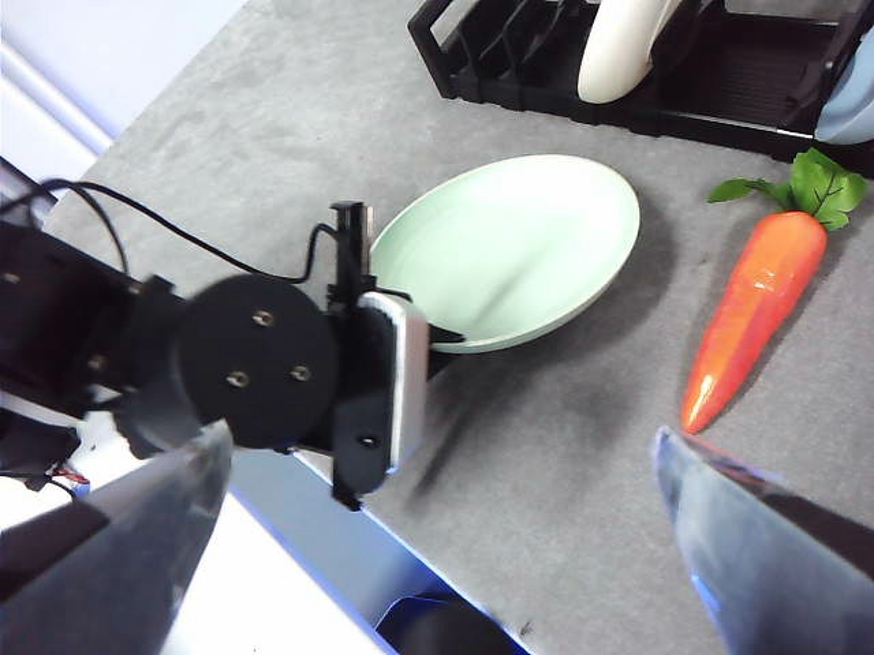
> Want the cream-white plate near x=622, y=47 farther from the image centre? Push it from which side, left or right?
left
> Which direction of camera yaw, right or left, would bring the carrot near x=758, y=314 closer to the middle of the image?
right
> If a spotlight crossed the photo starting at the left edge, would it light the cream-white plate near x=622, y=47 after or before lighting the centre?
after
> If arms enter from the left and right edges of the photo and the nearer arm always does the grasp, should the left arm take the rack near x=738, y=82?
no
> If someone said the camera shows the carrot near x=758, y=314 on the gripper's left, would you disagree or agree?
disagree
